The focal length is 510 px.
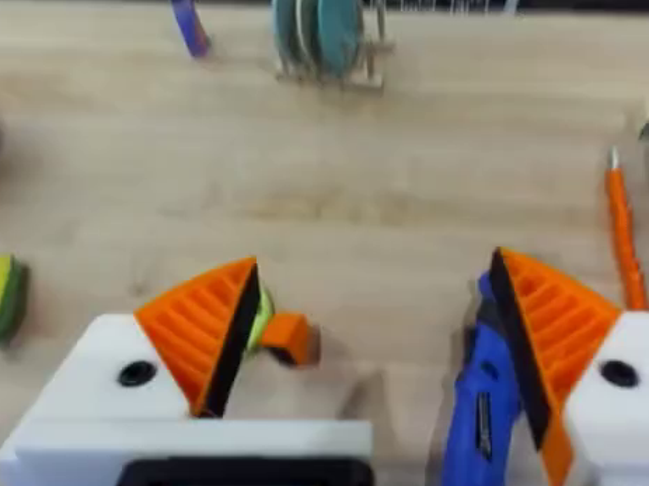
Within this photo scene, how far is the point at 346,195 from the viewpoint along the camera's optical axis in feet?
1.727

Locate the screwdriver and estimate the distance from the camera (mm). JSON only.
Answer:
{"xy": [484, 395], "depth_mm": 387}

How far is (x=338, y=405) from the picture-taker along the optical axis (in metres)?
0.437

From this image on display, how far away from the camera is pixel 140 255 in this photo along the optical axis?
0.520 m

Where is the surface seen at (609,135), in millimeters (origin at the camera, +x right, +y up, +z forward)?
(306, 116, 528)

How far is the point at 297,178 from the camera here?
54.1 centimetres

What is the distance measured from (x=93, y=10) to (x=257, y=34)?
0.231m

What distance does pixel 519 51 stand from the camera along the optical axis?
595mm

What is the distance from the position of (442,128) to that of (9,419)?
1.621 feet

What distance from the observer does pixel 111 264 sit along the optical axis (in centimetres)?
52.0

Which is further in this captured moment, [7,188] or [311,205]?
[7,188]

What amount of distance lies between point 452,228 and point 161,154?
32.3 cm

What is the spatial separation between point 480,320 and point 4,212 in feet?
1.612

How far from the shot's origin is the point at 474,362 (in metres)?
0.404

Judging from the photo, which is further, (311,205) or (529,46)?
(529,46)

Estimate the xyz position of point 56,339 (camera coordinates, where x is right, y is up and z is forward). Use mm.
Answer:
(-244, -88, 491)

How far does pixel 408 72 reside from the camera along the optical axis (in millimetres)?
595

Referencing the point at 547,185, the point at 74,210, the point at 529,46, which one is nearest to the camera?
the point at 547,185
